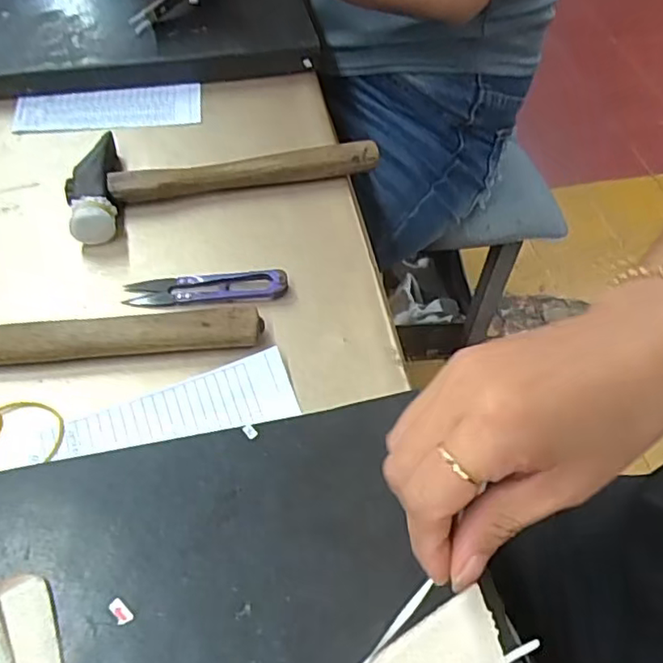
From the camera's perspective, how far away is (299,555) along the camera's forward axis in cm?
28.3

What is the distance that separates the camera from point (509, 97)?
631mm

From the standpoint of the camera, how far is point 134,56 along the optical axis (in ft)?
1.616

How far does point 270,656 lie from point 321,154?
0.323 m

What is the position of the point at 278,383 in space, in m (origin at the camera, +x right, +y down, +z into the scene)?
(-0.030, 0.030, 0.354)

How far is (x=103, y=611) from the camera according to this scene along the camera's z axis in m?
0.267

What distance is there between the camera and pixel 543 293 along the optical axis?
52.74 inches

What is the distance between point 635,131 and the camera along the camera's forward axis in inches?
66.07

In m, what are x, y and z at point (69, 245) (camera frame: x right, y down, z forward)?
(-0.175, -0.057, 0.415)

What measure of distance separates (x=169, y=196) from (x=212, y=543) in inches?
9.68

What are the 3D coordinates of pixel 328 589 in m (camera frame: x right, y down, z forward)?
(-0.001, 0.113, 0.274)

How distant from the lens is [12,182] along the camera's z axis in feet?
1.454

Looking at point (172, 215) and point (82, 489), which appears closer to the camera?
point (82, 489)

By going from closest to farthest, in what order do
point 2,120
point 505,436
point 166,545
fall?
point 505,436, point 166,545, point 2,120

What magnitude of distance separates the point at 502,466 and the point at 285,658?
13.0 cm

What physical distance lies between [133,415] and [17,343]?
77 mm

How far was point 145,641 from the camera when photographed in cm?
26.1

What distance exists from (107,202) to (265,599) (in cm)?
27.0

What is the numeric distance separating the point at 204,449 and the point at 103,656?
0.098 m

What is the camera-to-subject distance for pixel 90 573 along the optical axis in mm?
276

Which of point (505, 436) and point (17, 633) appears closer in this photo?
point (505, 436)

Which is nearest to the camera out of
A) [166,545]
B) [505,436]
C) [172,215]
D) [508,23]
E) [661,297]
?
[505,436]

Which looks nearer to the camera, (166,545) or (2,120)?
(166,545)
